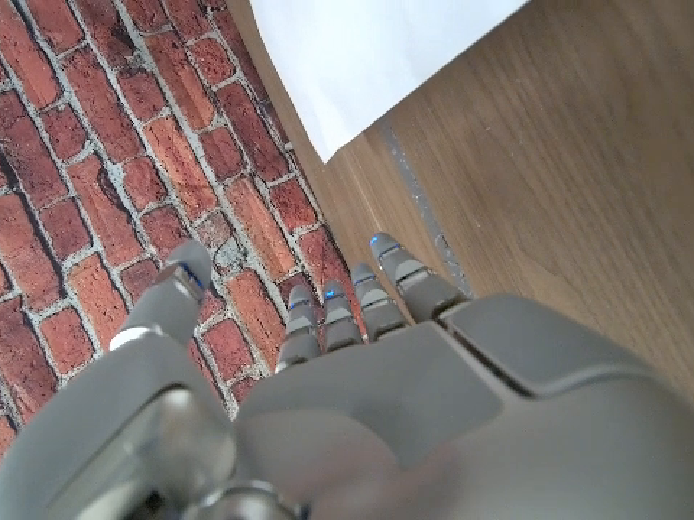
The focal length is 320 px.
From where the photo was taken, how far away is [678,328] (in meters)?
0.189

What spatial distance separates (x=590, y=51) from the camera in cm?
17.2

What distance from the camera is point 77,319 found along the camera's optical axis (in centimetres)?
44.2

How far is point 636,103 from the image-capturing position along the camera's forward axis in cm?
16.6

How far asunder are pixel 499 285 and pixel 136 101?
59.0 centimetres

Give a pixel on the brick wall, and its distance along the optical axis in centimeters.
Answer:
[0,189], 43.4 centimeters

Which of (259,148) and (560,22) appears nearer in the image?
(560,22)

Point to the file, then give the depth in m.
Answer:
(375, 59), 0.169 m

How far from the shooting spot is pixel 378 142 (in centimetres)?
34.4

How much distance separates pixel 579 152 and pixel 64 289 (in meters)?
0.621

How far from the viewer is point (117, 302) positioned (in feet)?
1.513

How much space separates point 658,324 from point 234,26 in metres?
0.678

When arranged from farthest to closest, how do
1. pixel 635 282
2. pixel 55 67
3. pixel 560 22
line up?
pixel 55 67 > pixel 635 282 > pixel 560 22

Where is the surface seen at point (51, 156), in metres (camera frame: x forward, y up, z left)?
(0.465, 0.159, 0.490)

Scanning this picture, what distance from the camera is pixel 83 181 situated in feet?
1.556

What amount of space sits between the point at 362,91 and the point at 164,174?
0.459 metres

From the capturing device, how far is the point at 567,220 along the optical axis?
21.2 cm

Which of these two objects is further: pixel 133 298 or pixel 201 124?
pixel 201 124

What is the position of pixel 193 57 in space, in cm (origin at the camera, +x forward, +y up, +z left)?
(54.6, 33.4, 27.7)
